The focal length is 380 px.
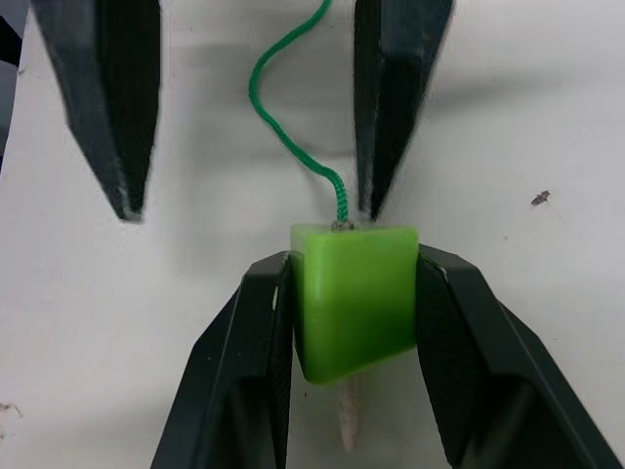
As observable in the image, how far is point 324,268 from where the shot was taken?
3.03 inches

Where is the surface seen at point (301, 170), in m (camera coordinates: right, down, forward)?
(-0.003, -0.018, 0.116)

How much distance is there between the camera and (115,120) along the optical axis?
0.069 metres

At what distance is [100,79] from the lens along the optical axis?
0.065 metres

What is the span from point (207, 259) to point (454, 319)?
0.068m

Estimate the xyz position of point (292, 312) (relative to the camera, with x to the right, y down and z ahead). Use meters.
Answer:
(-0.004, 0.018, 0.085)

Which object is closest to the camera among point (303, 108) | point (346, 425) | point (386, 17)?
point (386, 17)

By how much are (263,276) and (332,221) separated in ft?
0.123

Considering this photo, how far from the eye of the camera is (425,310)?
0.263ft

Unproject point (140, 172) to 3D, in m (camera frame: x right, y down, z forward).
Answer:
(-0.036, -0.012, 0.079)

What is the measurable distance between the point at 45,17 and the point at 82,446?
0.091m

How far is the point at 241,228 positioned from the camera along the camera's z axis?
110mm

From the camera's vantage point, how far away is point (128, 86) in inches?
2.84

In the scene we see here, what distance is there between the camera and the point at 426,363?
0.081 metres

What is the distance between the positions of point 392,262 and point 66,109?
68 millimetres

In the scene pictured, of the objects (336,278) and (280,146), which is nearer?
(336,278)

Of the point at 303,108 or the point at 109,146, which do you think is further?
the point at 303,108

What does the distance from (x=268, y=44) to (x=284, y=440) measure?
0.402 feet

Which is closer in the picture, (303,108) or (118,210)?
(118,210)

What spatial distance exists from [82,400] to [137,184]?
2.29 inches

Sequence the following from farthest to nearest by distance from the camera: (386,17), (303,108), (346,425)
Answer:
(303,108)
(346,425)
(386,17)

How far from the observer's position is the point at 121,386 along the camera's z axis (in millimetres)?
96

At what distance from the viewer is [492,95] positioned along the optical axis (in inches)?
4.84
